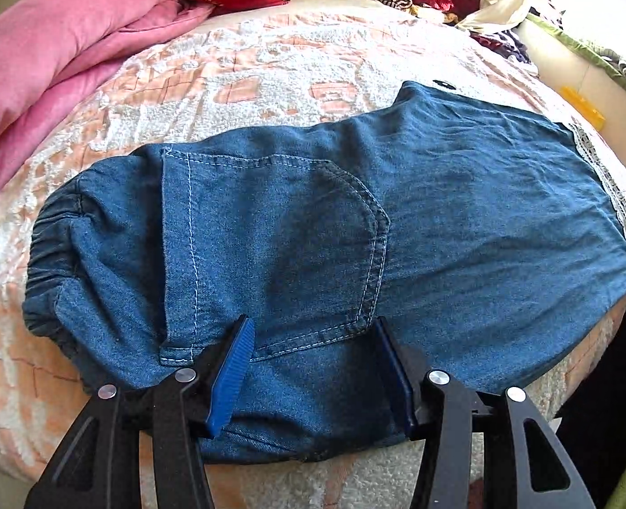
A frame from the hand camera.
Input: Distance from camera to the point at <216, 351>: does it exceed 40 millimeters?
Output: yes
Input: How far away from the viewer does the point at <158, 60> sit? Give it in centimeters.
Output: About 31.2 centimeters.
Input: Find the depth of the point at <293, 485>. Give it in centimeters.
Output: It's about 9.3 centimeters away.
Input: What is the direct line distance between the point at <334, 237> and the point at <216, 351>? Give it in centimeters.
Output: Somewhere around 7.3 centimeters.
